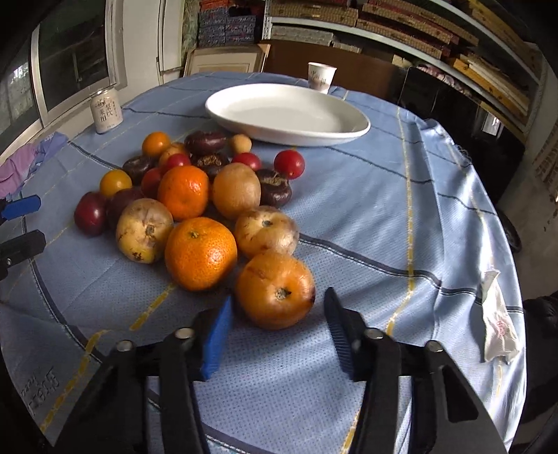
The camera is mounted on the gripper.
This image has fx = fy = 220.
Could you estimate how far the orange persimmon-like fruit seen at x=276, y=290 is from the camera? Answer in centimetres. Number only.
10.6
Could you estimate how far the spot at pixel x=344, y=117 is from the camera? Answer in centimetres. Number only.
32.6
Could you estimate how far the spot at pixel x=253, y=331 is from the camera? Answer in centimetres. Number only.
11.6
Could you estimate how far the spot at pixel x=365, y=185 is from the camera? Answer in centimetres. Number only.
23.0
Could you estimate how far the spot at pixel x=216, y=126 is from the camera? Answer in centimetres. Number only.
28.5
